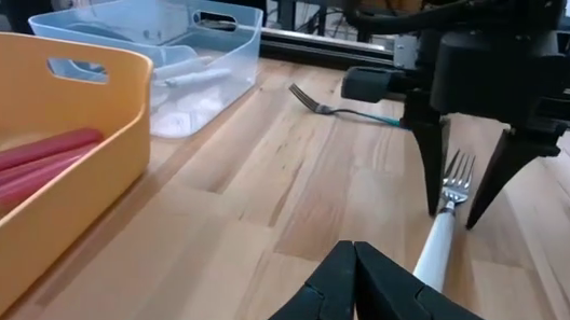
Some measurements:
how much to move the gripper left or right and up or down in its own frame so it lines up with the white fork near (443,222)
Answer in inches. Right: 2.9 inches, down: 1.8 inches.
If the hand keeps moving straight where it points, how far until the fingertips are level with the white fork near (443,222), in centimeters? Approximately 13.0 centimeters.
